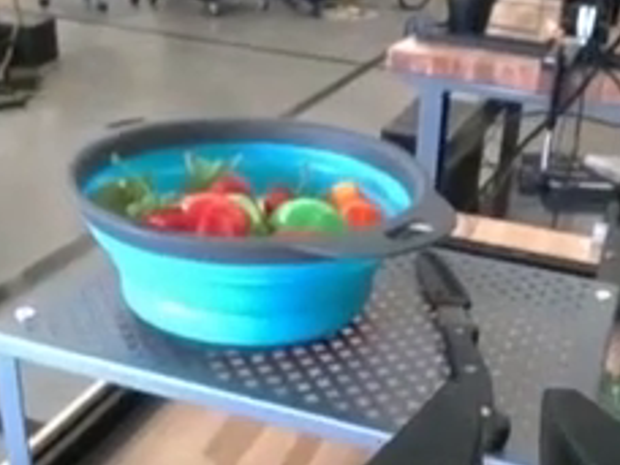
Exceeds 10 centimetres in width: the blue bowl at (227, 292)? yes
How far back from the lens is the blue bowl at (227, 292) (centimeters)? 43.0 centimetres
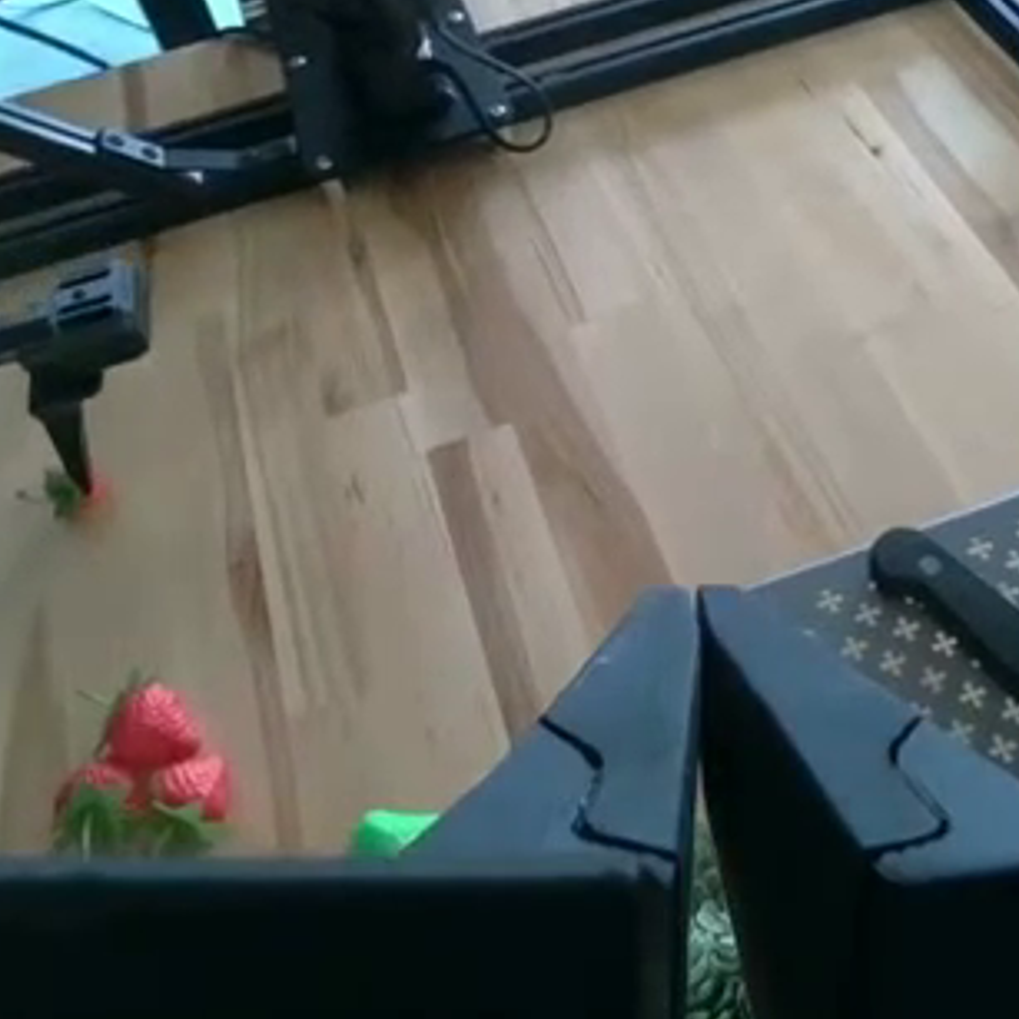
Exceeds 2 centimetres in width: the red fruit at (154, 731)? yes
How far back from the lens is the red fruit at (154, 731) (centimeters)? 42.9 centimetres
